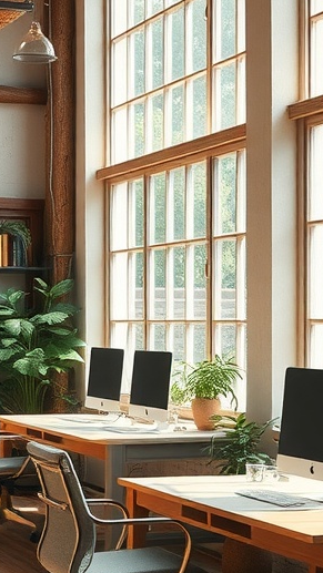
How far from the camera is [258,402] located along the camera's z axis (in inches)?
243

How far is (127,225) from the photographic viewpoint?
8.68m

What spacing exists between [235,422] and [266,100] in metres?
1.76

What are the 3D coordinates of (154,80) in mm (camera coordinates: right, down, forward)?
(-47, -1454, 8232)

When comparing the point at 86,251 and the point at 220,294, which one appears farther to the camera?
the point at 86,251

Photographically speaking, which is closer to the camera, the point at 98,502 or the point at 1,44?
the point at 98,502

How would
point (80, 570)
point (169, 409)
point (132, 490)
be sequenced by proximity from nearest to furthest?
point (80, 570) → point (132, 490) → point (169, 409)

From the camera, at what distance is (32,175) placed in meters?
9.65

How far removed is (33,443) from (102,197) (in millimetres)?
5018

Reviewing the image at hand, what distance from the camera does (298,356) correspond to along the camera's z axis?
6.03 m

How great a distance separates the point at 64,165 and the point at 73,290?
1011 mm

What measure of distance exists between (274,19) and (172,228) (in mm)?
2075

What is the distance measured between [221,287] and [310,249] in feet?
3.86

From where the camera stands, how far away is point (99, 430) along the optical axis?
259 inches

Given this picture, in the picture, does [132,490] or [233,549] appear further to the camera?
[233,549]

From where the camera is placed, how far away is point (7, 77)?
961 cm

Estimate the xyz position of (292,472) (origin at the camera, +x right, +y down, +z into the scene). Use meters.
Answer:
(0.51, 0.72, 4.41)

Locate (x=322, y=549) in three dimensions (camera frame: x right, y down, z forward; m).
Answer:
(0.50, 0.81, 3.51)

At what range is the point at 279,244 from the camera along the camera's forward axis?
19.7 feet

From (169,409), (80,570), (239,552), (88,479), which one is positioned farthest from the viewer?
(88,479)

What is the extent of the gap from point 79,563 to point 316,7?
333cm

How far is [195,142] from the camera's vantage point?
23.9 feet

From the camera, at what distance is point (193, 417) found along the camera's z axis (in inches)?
264
